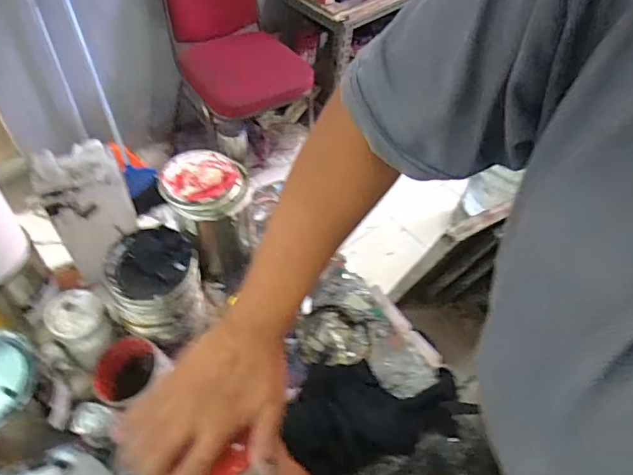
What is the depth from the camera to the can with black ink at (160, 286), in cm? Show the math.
Opposite edges: (161, 225), (161, 346)
Real span parallel to the image plane ~ 15.0 cm
Span in the image = 346 - 225 = 121 px
Focal length ~ 480 px
Depth = focal length * real span / span in the image = 480 * 15.0 / 121 = 59.5 cm
